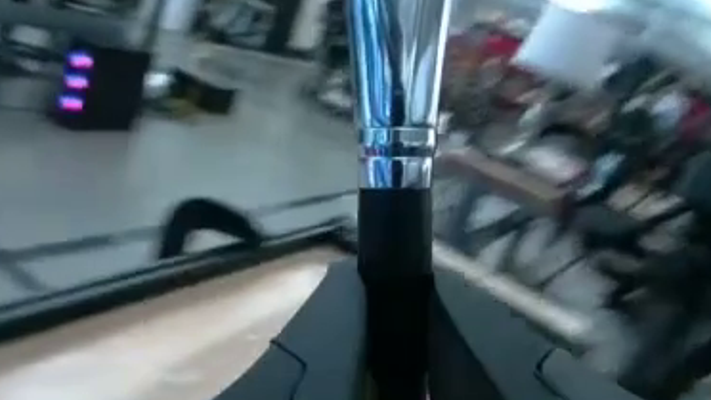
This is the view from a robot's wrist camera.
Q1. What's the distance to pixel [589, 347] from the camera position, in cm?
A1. 65.2 centimetres

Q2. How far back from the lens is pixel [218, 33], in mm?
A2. 4712 millimetres

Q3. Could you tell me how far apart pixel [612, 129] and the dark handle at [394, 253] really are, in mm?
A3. 1740 millimetres

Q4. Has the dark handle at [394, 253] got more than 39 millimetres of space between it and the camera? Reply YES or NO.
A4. YES

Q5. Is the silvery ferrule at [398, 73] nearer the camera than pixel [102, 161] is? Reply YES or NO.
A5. YES

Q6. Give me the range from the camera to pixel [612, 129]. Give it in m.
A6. 1.679 metres

